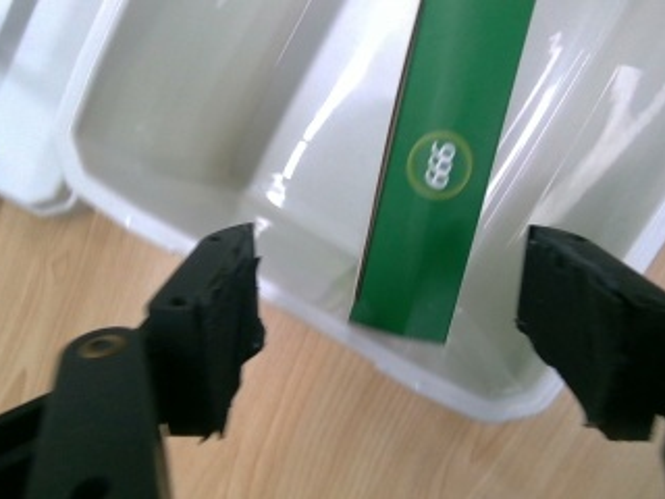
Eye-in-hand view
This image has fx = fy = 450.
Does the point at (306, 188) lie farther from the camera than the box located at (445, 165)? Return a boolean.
True
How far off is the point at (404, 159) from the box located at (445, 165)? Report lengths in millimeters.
12
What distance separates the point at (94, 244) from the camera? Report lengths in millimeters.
280
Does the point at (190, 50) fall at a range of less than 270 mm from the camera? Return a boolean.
True
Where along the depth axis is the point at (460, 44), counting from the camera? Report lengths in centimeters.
12.2
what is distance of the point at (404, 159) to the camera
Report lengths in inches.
5.1
